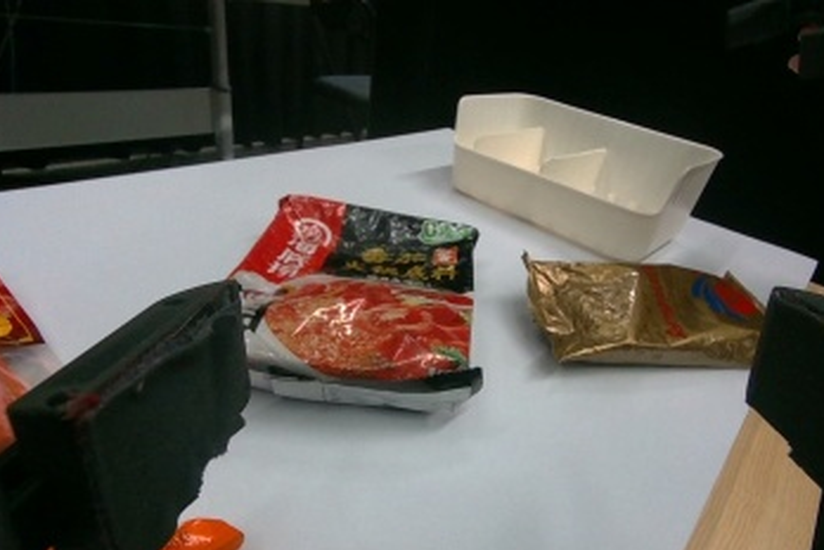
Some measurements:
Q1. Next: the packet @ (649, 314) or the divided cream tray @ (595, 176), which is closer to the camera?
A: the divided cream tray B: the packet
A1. B

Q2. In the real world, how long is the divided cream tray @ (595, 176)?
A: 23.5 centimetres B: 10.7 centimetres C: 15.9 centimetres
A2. A

